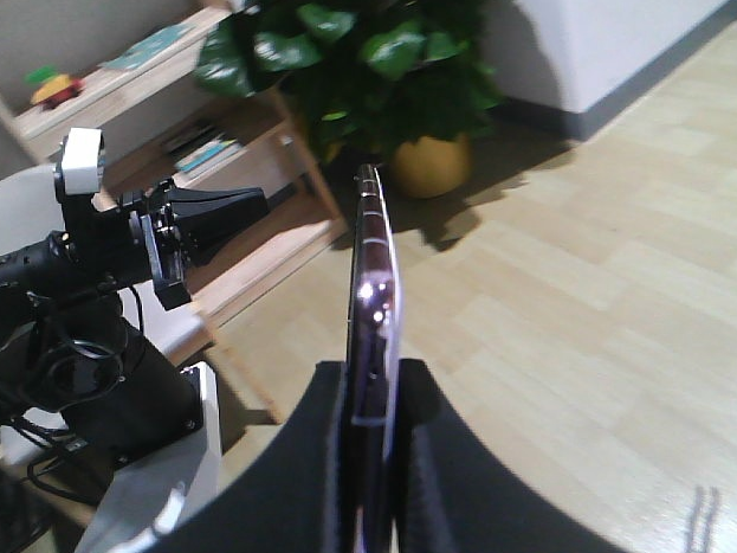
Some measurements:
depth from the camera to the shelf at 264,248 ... 2.03 m
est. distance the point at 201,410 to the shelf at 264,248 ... 1.46 m
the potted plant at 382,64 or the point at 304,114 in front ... the potted plant at 382,64
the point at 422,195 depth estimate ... 1.99 m
